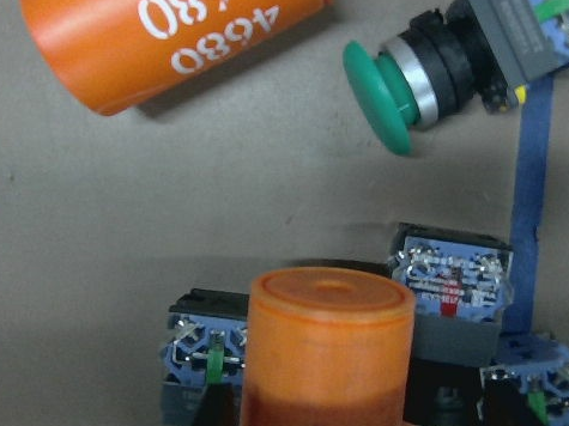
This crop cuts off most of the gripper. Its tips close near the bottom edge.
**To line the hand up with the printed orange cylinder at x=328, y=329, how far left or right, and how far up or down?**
left: 0.3 inches and up: 1.2 inches

